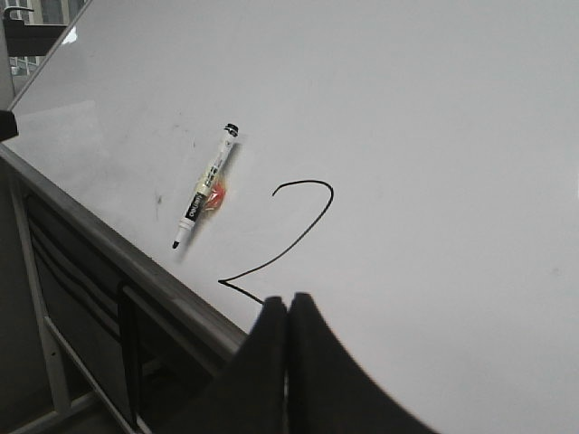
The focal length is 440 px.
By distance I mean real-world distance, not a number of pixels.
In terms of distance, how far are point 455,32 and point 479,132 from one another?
0.351 feet

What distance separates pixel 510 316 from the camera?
26.7 centimetres

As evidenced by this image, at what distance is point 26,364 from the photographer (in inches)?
43.44

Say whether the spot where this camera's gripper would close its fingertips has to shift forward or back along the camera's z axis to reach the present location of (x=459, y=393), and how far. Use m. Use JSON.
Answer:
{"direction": "forward", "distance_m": 0.148}

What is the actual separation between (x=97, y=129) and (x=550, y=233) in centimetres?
57.8

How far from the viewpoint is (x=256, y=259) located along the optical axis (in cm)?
38.9

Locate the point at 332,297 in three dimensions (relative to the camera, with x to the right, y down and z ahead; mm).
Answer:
(30, 68, 335)

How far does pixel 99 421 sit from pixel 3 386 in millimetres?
265

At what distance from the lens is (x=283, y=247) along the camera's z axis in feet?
1.245

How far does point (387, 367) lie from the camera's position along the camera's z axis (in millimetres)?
293

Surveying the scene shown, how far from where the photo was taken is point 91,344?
0.795 metres

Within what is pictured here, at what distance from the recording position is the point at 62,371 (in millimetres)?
1146

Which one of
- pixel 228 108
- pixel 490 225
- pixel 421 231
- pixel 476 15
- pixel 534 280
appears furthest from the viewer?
pixel 228 108

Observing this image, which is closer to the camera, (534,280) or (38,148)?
(534,280)

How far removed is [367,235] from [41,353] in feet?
3.559

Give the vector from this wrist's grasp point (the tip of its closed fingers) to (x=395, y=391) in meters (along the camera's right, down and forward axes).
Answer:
(0.065, 0.085, 0.166)

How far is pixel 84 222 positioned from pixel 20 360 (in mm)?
770

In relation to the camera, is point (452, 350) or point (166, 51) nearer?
point (452, 350)

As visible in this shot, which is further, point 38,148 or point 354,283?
point 38,148

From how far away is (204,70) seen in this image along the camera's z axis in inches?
21.99

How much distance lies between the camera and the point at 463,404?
26.1 centimetres

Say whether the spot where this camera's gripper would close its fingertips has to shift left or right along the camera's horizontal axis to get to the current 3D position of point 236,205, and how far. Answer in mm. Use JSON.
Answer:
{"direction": "left", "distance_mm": 56}

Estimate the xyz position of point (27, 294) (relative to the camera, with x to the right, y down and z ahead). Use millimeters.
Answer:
(-612, 200, 1030)

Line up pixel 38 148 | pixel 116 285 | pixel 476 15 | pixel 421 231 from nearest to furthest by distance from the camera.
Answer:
1. pixel 421 231
2. pixel 476 15
3. pixel 116 285
4. pixel 38 148

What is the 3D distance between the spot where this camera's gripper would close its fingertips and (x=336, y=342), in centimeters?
3.3

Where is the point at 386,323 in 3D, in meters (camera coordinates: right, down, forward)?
(0.064, 0.079, 0.305)
